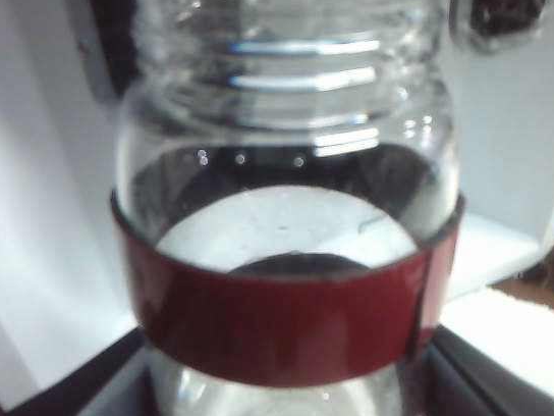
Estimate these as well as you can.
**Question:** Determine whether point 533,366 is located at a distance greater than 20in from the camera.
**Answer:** nope

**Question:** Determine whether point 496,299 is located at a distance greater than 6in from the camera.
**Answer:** yep

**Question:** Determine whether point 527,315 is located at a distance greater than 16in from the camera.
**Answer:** nope

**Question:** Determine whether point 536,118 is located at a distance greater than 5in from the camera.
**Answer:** yep

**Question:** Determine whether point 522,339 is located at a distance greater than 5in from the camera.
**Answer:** yep

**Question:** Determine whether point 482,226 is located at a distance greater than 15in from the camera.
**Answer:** nope

